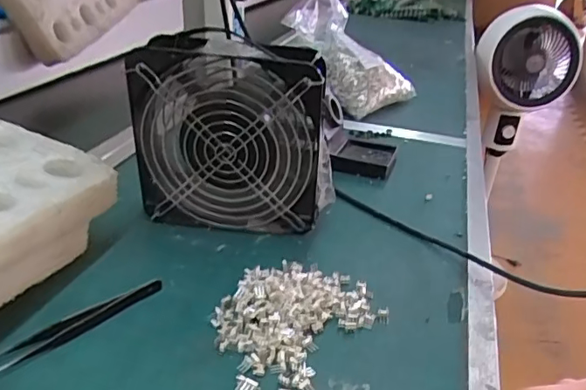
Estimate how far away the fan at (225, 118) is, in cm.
45.0
